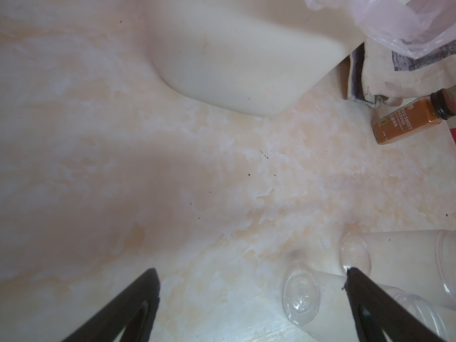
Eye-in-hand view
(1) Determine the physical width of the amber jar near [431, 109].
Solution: About 4.3 cm, judging by the image.
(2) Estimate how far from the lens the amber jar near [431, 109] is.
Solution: The depth is 28.6 cm.
